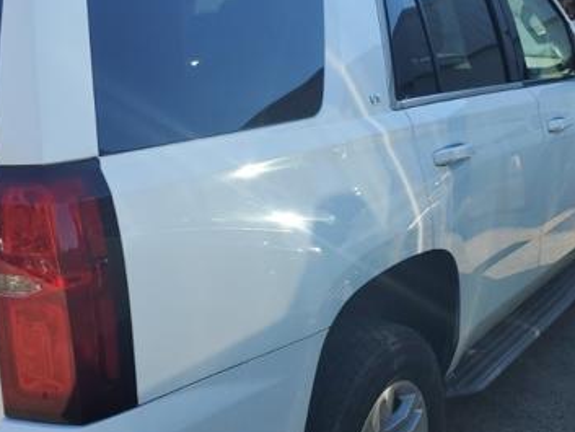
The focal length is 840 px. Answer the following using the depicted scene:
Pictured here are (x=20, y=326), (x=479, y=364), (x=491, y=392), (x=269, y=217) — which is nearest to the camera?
(x=20, y=326)

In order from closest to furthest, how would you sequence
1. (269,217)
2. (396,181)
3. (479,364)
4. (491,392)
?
1. (269,217)
2. (396,181)
3. (479,364)
4. (491,392)

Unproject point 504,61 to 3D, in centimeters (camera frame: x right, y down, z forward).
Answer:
(89, -63, 343)

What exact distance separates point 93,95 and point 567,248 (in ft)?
9.63

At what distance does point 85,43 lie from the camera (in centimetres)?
166

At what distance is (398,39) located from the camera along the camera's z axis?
104 inches

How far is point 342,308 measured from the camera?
2.29 meters

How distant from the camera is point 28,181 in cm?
157

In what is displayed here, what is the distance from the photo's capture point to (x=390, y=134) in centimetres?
243

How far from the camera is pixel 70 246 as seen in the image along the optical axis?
5.20ft

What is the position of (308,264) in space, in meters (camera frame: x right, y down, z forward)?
(0.05, 0.12, 2.04)

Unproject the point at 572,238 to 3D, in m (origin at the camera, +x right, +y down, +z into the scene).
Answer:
(1.37, 0.11, 4.01)

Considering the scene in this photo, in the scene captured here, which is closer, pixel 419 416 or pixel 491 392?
pixel 419 416

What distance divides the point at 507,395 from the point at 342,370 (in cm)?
183

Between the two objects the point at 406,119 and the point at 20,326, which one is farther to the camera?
the point at 406,119

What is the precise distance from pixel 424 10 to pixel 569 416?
6.16 ft

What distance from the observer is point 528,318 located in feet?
12.2

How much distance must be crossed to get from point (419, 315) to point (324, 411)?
0.74 meters

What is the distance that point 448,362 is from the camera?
297 centimetres

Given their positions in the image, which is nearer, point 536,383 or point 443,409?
point 443,409

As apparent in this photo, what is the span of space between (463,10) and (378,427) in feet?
5.50

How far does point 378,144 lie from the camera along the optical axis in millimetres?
2368

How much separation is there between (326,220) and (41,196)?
30.6 inches
